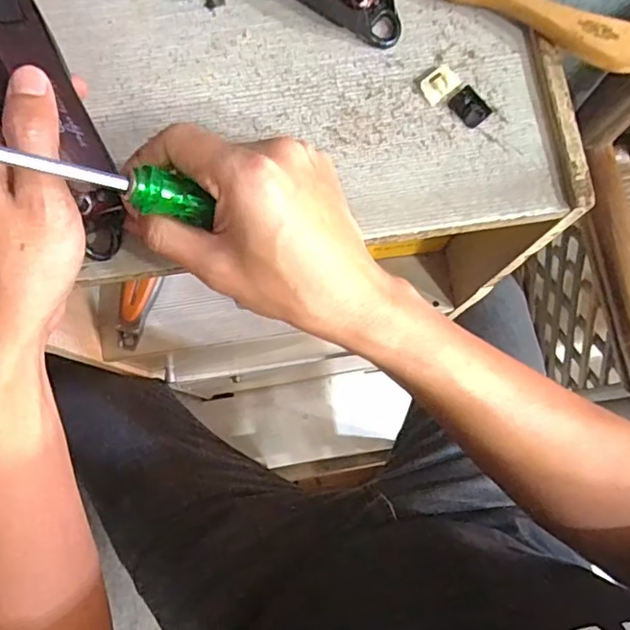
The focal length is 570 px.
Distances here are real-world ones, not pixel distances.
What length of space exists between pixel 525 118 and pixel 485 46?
53mm

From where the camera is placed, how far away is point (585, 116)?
2.701 ft

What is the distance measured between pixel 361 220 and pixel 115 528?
1.538ft

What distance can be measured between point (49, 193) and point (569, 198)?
281 millimetres

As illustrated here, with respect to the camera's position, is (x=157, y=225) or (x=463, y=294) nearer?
(x=157, y=225)

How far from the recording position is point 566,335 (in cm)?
101.3

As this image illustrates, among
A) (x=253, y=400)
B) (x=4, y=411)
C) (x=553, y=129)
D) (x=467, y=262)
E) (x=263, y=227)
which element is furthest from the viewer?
(x=253, y=400)

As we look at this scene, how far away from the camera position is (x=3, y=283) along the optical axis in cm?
26.9

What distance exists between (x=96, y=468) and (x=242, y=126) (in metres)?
0.438

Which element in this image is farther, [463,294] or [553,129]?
[463,294]

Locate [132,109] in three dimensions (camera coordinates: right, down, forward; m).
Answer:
(-0.112, -0.126, 0.348)

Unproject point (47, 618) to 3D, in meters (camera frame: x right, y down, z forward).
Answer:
(-0.150, 0.170, 0.318)

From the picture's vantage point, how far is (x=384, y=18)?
35.1cm

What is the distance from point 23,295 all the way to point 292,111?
185 millimetres

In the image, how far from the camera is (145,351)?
60.0cm

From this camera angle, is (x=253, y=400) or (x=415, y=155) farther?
(x=253, y=400)

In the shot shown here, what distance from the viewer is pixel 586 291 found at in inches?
36.09

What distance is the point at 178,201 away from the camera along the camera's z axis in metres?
0.269

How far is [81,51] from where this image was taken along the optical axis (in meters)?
0.354

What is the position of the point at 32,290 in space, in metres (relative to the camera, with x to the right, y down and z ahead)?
(-0.137, -0.012, 0.275)

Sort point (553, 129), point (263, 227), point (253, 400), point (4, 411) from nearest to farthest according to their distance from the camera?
point (263, 227) < point (4, 411) < point (553, 129) < point (253, 400)

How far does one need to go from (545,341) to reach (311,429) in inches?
19.90

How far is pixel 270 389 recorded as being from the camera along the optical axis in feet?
4.005
